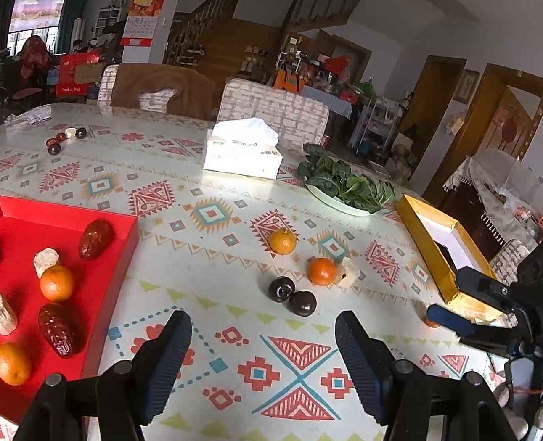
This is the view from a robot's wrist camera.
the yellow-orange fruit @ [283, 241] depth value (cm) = 31.7
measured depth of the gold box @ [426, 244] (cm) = 44.8
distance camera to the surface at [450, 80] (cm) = 241.6
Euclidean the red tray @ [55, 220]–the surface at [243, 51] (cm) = 401.4
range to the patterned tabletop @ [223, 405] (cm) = 16.4
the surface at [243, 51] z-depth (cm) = 331.2
